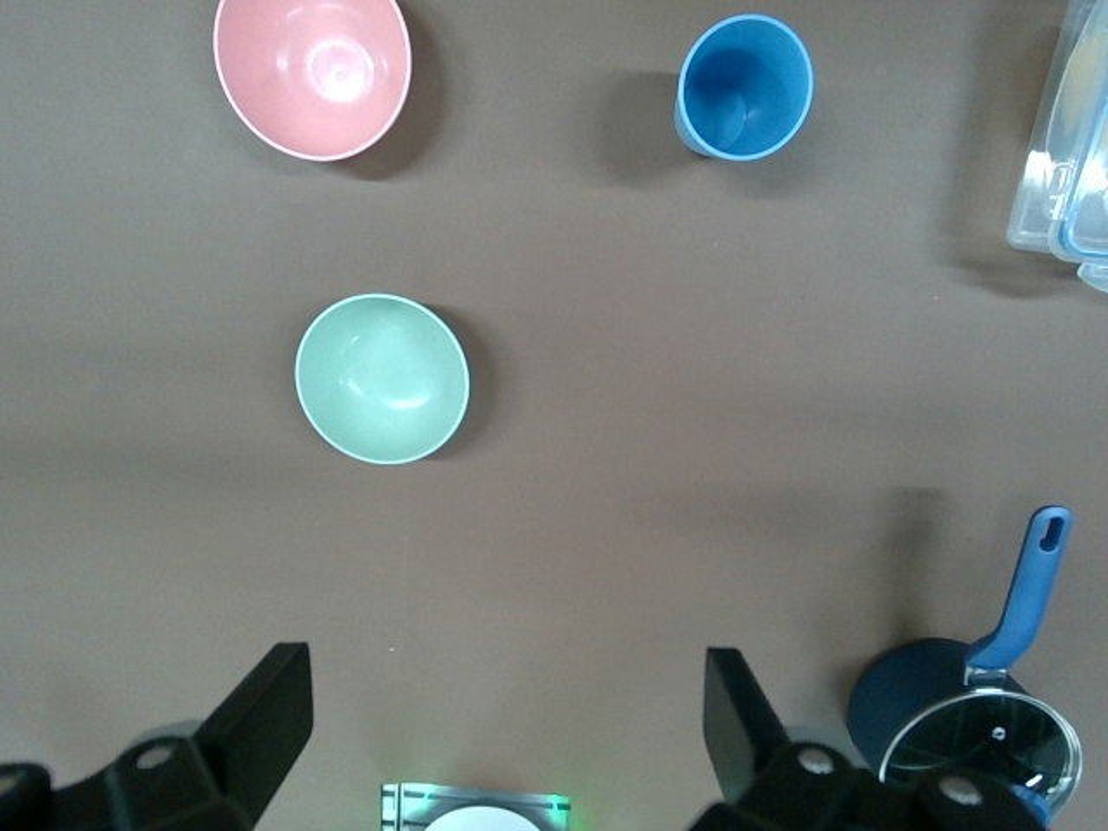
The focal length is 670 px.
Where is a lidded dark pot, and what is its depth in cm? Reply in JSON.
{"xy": [968, 734], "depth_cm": 57.6}
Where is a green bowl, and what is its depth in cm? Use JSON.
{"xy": [380, 378], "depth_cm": 57.1}
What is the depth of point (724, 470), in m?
0.597
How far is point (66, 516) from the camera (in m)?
0.613
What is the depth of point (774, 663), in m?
0.652
